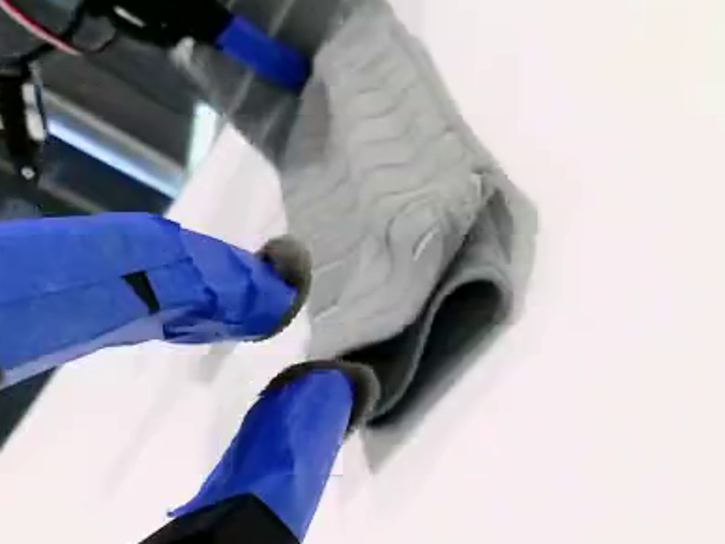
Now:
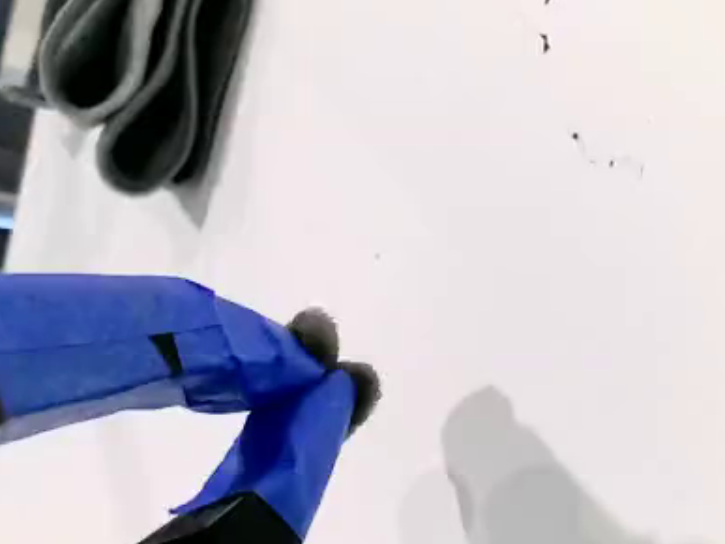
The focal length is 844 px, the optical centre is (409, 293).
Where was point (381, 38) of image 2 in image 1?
[622, 265]
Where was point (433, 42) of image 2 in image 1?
[676, 299]
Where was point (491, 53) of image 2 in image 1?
out of view
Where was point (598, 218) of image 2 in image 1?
out of view
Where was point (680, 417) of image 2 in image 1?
out of view
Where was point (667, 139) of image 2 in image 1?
out of view
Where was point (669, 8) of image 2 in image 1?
out of view
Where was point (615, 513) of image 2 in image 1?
out of view
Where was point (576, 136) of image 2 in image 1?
out of view
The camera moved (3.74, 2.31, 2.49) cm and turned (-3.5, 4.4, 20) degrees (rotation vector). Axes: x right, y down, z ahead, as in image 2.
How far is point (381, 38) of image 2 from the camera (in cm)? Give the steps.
Same point in image 1: (622, 265)
Lens distortion: small
With the camera's turn undone = (622, 265) rotated by (3.5, -4.4, -20) degrees = (526, 156)
Disparity in x = 526 - 381 = 145 px
Pixels from centre = 526 - 409 = 117 px
Depth = (focal length · move right - pixels from centre · move ahead) / disparity = (844 · 3.74 - 117 · 2.49) / 145 = (3156.56 - 291.33) / 145 = 2865.23 / 145 = 19.8 cm
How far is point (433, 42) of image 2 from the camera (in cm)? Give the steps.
Same point in image 1: (676, 299)
Lens distortion: small
With the camera's turn undone = (676, 299) rotated by (3.5, -4.4, -20) degrees = (586, 170)
Disparity in x = 586 - 433 = 153 px
Pixels from centre = 586 - 409 = 177 px
Depth = (focal length · move right - pixels from centre · move ahead) / disparity = (844 · 3.74 - 177 · 2.49) / 153 = (3156.56 - 440.73) / 153 = 2715.83 / 153 = 17.8 cm
